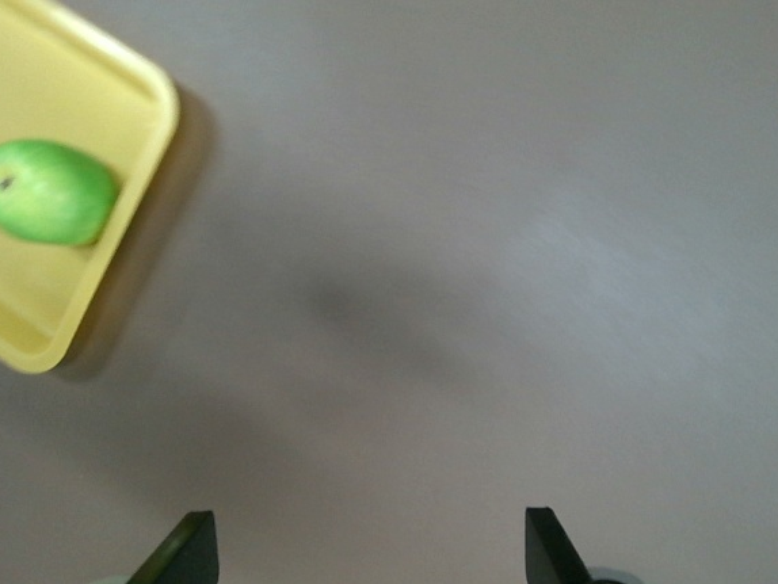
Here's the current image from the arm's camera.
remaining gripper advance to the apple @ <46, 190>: 0.210 m
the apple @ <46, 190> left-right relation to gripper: Left
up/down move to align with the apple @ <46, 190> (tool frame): 0.130 m up
